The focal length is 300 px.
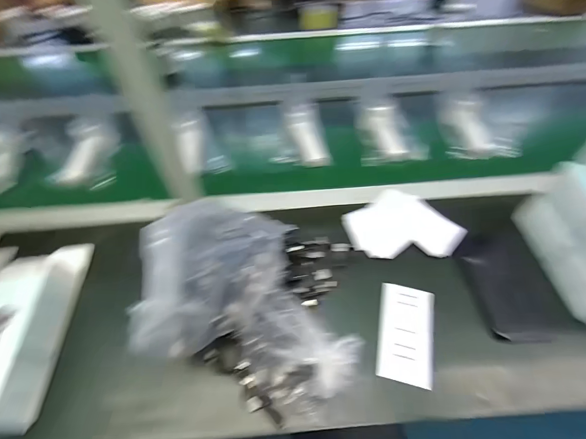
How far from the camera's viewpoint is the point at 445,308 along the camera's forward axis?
411mm

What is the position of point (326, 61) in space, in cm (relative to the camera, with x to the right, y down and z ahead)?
(13.9, -65.6, 123.9)

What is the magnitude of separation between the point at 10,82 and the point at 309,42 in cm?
124.0

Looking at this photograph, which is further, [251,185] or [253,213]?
[251,185]

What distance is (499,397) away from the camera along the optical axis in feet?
1.122

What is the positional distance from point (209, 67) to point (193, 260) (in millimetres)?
962

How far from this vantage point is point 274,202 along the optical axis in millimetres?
471

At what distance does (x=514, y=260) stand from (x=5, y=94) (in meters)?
1.778

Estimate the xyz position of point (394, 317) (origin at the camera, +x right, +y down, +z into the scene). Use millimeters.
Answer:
(133, 128, 390)

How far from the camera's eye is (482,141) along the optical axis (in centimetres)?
59.4

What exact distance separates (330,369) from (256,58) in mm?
1173

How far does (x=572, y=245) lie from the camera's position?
1.250 feet

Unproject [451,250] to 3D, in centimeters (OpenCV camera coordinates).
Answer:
(22.8, 4.5, 43.0)

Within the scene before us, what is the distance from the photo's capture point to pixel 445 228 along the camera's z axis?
0.448 meters

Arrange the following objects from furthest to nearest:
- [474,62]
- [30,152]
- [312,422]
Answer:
[474,62] → [30,152] → [312,422]

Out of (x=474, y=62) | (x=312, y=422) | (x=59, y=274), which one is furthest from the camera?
(x=474, y=62)

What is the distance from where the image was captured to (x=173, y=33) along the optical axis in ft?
3.374

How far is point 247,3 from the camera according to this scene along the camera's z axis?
44.70 inches

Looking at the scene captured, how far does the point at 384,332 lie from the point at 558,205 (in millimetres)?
287

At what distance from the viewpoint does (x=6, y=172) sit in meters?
0.569

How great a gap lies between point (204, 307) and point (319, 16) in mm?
1160

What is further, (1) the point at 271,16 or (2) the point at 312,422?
(1) the point at 271,16

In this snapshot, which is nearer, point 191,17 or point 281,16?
point 191,17
